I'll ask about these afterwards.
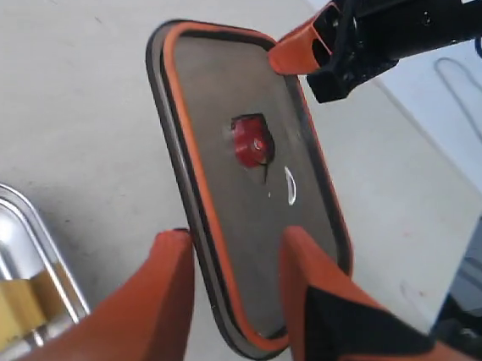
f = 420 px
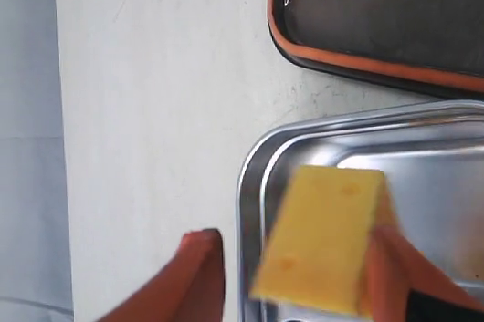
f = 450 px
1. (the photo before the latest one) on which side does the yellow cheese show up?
Left.
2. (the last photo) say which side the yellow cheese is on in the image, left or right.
Right.
